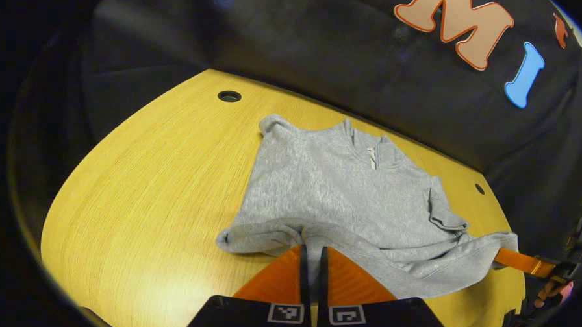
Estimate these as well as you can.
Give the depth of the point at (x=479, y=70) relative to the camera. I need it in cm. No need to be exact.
Around 31 centimeters.
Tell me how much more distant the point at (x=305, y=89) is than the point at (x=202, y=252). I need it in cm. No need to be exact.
Around 31 centimeters.
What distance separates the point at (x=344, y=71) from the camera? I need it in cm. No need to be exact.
Around 44 centimeters.
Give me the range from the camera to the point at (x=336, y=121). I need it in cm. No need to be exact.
Around 48 centimeters.
